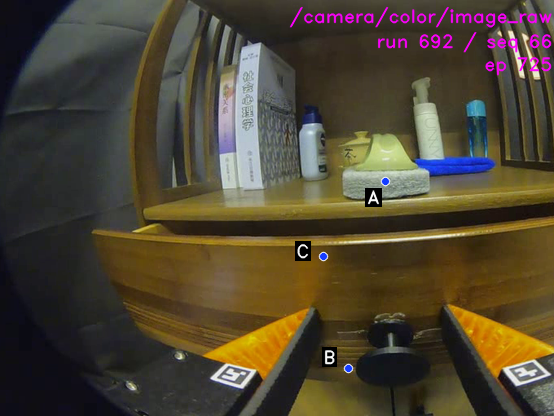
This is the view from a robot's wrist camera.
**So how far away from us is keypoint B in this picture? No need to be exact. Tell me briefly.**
About 15 centimeters.

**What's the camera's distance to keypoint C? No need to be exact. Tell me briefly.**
Close to 14 centimeters.

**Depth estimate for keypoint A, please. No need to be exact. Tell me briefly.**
I'd say 19 centimeters.

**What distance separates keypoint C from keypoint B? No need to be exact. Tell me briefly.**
It comes to 10 centimeters.

